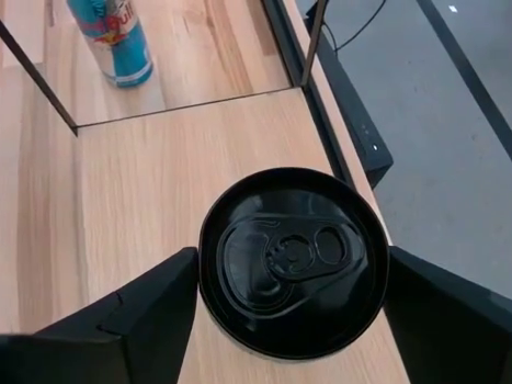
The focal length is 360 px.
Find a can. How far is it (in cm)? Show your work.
Position in the image: (129, 53)
Opposite edges: (90, 49), (140, 24)
Size in the image = sqrt((140 - 90)**2 + (49 - 24)**2) = 56 px
Actual size ~ 5.3 cm
Distance from the camera = focal length * actual size / size in the image = 360 * 5.3 / 56 = 34.1 cm
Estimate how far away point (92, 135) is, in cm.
29.6
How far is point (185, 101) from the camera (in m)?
0.368
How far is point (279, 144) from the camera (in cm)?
30.1
